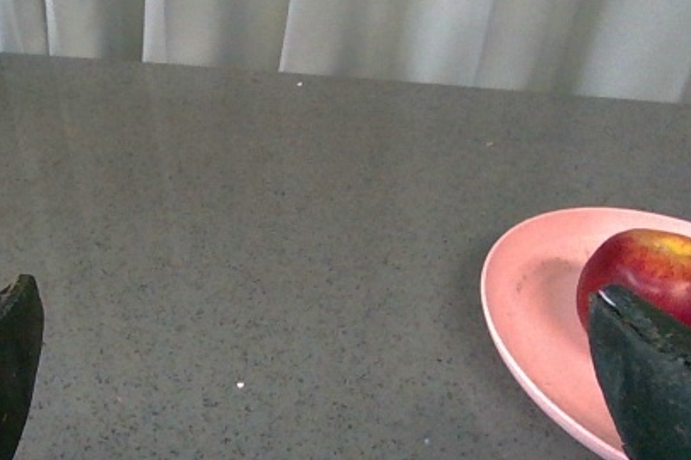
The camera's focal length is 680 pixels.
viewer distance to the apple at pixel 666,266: 36.7 cm
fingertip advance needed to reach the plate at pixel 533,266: 28.6 cm
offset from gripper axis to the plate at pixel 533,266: 18.7 cm right and 22.3 cm down
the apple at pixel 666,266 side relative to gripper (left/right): right
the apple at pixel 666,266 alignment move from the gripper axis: 22.0 cm right and 16.4 cm down
